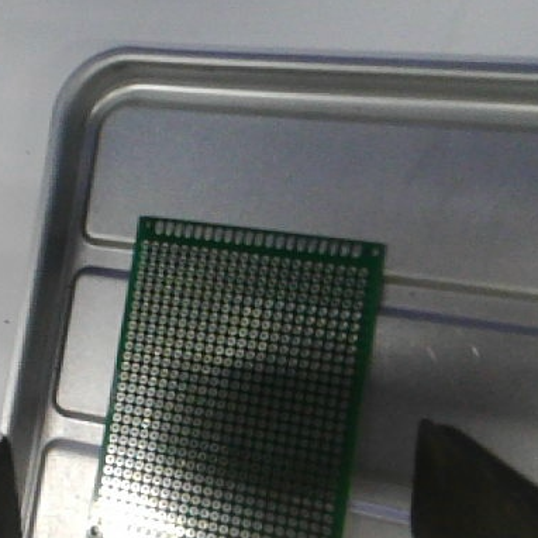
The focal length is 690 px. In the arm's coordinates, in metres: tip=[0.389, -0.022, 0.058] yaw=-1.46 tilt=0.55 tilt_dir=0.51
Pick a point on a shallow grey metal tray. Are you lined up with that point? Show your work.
Shallow grey metal tray: at (504, 182)
Spot straight below the gripper: (266, 459)
Error right in the picture ≈ 0.056 m
Error up in the picture ≈ 0.061 m
Picture right, in the arm's axes = (cos(yaw), sin(yaw)) = (cos(-1.46), sin(-1.46)) = (0.111, -0.994)
Picture up, in the arm's axes = (-sin(yaw), cos(yaw)) = (0.994, 0.111)
Move = error right × picture right + error up × picture up = 0.056 × (0.111, -0.994) + 0.061 × (0.994, 0.111) = (0.067, -0.049) m
Target = tip + move = (0.389, -0.022) + (0.067, -0.049) = (0.456, -0.071) m
Distance to move = √(0.067² + (-0.049)²) = 0.083 m
Lined up (within 0.02 m)? 0.083 ≥ 0.02, so no
